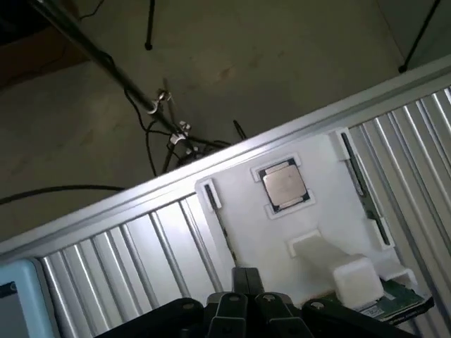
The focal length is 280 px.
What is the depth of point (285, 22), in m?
1.25
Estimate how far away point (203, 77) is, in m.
1.23
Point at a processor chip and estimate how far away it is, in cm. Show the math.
Pixel: (282, 179)
Opposite edges: (276, 165), (292, 205)
Apparent size = √((292 - 276)² + (205 - 165)²) = 43 px
Actual size ≈ 5.0 cm
Depth = focal length · actual size / apparent size = 280 · 5.0 / 43 = 32.6 cm
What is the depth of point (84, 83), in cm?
124.1
